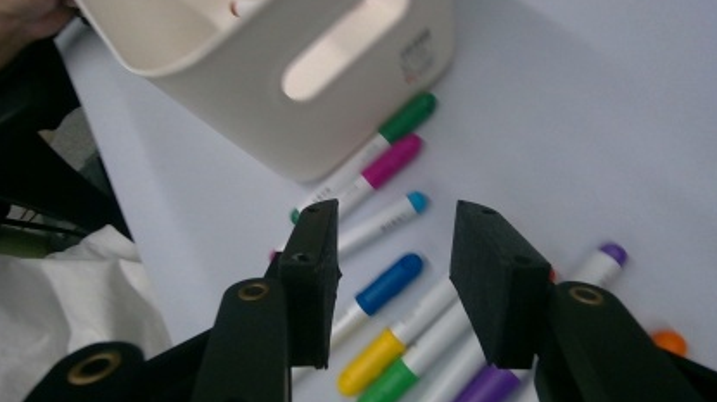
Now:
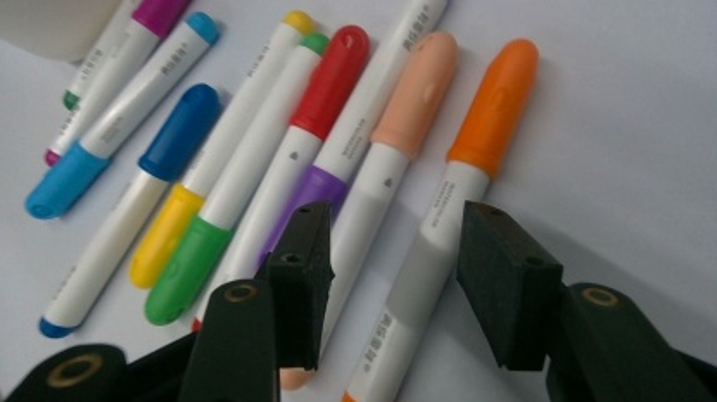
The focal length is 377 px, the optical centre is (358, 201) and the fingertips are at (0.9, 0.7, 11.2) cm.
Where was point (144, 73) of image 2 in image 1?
[366, 224]
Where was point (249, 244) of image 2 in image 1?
[439, 399]
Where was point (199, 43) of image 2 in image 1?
[411, 212]
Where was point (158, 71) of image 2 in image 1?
[378, 228]
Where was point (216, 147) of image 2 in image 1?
[422, 312]
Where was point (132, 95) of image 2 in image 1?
[352, 238]
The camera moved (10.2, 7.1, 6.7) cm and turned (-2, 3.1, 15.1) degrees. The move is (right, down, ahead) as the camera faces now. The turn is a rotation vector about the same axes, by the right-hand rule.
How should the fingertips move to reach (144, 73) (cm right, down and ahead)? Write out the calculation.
Match in image 1: (366, 224)
Lens distortion: small
Without the rotation = (366, 224) rotated by (2, -3.1, -15.1) degrees = (350, 211)
Shift in x = 350 − 144 = 206 px
Pixels from centre = 350 − 358 = -8 px
Depth = (focal length × move right − pixels from centre × move ahead) ÷ shift = (377 × 10.2 − (-8) × 6.7) ÷ 206 = (3845.4 − (-53.6)) ÷ 206 = 3899 ÷ 206 = 18.9 cm
Right of the camera ≈ -10.9 cm
Down from the camera ≈ -6.5 cm
Offset = (right, down, depth) − fingertips = (-10.9, -6.5, 18.9) − (0.9, 0.7, 11.2) = (-11.8, -7.2, 7.7) cm
Between the fingers? no
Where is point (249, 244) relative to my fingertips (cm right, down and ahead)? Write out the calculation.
Match in image 1: (439, 399)
Lens distortion: small
Without the rotation = (439, 399) rotated by (2, -3.1, -15.1) degrees = (462, 356)
Shift in x = 462 − 249 = 213 px
Pixels from centre = 462 − 358 = 104 px
Depth = (focal length × move right − pixels from centre × move ahead) ÷ shift = (377 × 10.2 − 104 × 6.7) ÷ 213 = (3845.4 − 696.8) ÷ 213 = 3148.6 ÷ 213 = 14.8 cm
Right of the camera = (x − centre x) × depth ÷ focal length = (249 − 358) × 14.8 ÷ 377 = -4.3 cm
Down from the camera = (y − centre y) × depth ÷ focal length = (244 − 201) × 14.8 ÷ 377 = 1.7 cm
Offset = (right, down, depth) − fingertips = (-4.3, 1.7, 14.8) − (0.9, 0.7, 11.2) = (-5.2, 1.0, 3.6) cm
Between the fingers? no
